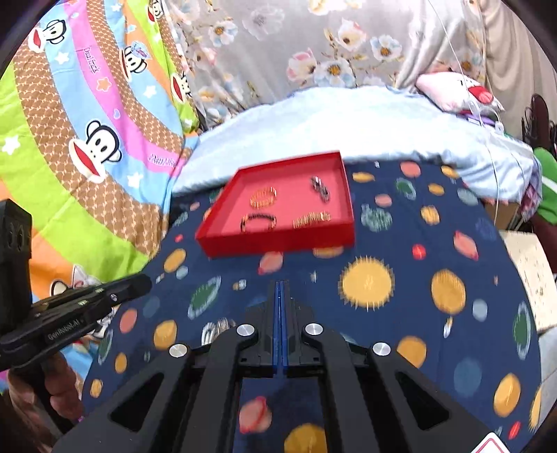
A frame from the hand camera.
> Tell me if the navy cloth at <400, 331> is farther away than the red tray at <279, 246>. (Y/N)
N.
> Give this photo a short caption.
Robot gripper facing a tray of jewellery
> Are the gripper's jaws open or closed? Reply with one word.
Closed
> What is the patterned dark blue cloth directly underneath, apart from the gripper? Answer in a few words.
The red box with small trinkets
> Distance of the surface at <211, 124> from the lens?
Roughly 119.2 cm.
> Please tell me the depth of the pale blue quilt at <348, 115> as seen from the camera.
Roughly 69.2 cm.
